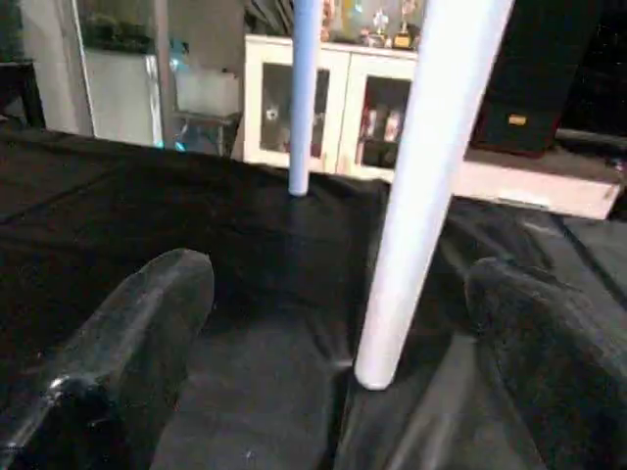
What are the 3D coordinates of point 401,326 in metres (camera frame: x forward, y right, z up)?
(0.249, 0.058, -0.057)

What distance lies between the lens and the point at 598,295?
404 millimetres

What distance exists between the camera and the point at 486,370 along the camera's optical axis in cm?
29.7

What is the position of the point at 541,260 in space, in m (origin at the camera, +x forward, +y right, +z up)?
(0.459, 0.273, -0.027)

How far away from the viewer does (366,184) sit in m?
0.649

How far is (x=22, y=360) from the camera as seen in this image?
27.7 centimetres

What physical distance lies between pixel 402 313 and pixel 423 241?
0.053m

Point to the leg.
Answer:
(423, 187)

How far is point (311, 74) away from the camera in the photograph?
0.507 metres

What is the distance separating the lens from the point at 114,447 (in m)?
0.060

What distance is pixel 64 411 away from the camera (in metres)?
0.054

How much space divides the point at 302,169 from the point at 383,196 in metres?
0.133

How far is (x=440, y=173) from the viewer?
0.644ft
